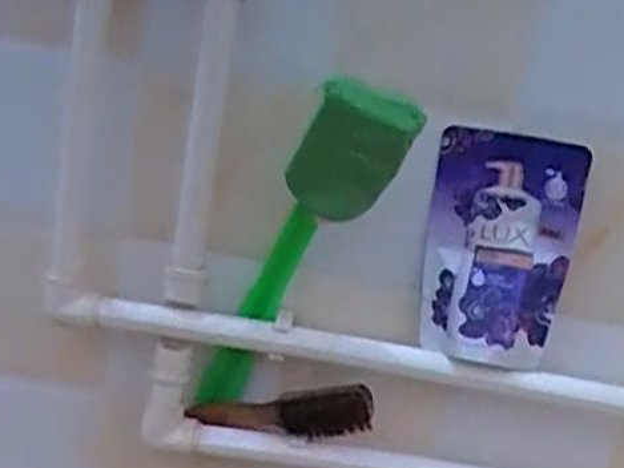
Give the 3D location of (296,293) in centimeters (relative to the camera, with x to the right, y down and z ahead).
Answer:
(-1.3, 4.8, 71.1)

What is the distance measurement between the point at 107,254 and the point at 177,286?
0.240 feet

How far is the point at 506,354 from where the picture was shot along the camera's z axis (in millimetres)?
678

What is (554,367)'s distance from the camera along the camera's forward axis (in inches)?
27.37

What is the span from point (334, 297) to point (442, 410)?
0.126 metres

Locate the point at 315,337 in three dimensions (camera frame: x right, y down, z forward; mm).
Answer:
(3, 79, 670)

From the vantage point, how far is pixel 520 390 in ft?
2.265

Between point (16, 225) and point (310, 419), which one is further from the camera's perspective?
point (310, 419)

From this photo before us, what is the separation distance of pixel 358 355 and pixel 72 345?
0.234m

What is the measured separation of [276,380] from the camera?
0.703m

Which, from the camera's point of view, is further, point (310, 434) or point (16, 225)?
point (310, 434)

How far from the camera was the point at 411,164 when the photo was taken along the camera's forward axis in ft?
2.062

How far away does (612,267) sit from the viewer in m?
0.696

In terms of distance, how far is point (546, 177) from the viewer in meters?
0.683

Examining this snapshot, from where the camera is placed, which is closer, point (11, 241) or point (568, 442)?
point (11, 241)

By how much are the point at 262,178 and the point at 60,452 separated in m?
0.285

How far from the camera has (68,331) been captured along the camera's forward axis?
696mm

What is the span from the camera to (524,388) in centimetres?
69.0

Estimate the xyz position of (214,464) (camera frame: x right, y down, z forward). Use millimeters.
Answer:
(-80, 191, 722)

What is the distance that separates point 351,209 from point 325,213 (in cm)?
2.0

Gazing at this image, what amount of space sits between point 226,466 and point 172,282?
6.53 inches
